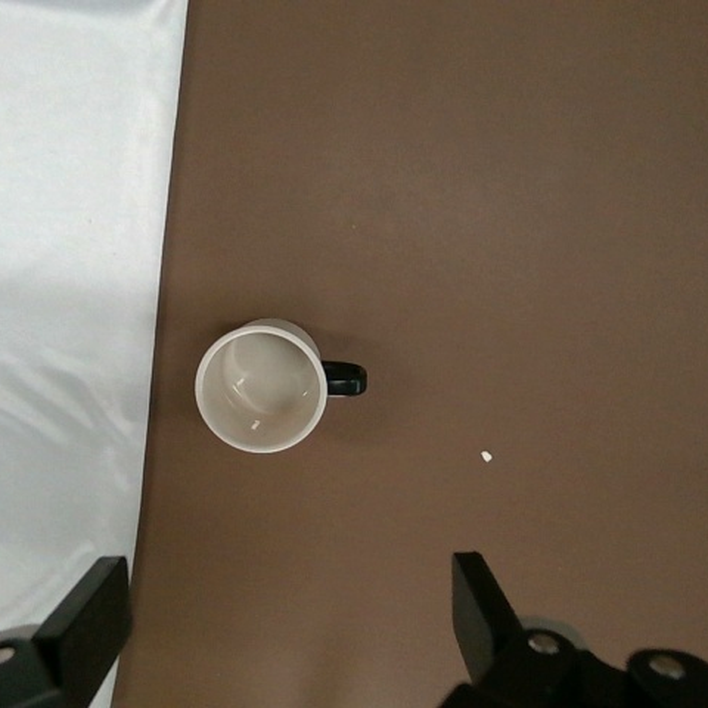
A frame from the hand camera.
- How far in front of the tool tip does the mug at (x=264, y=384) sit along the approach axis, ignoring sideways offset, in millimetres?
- I'd say 334mm.
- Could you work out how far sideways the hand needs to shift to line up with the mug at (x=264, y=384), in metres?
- My estimate is 0.042m to the left.
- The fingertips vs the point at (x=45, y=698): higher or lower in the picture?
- In the picture, the fingertips appear higher than the point at (x=45, y=698).
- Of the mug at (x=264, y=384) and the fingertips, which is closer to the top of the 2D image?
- The mug at (x=264, y=384) is closer to the top edge than the fingertips.
